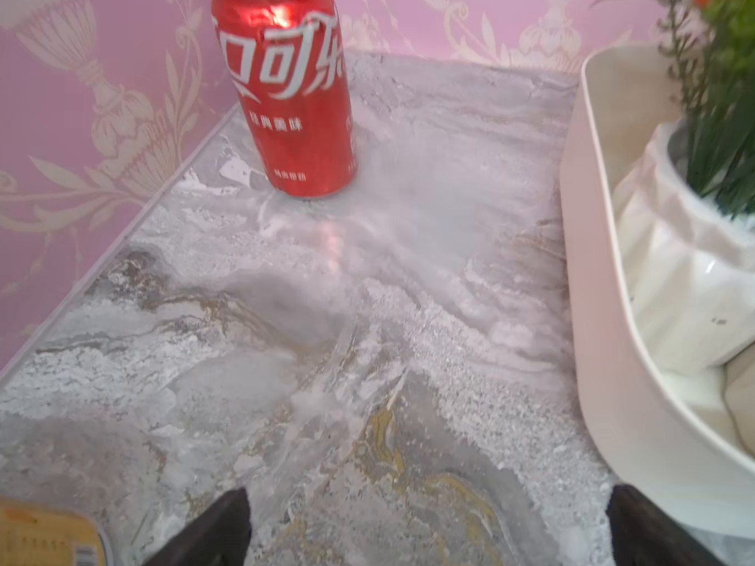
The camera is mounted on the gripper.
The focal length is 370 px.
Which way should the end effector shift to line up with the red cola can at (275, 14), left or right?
Left.
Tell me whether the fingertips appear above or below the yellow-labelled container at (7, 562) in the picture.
Above.
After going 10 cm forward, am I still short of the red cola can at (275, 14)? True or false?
True.
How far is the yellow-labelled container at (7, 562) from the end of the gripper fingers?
Approximately 12.4 cm.
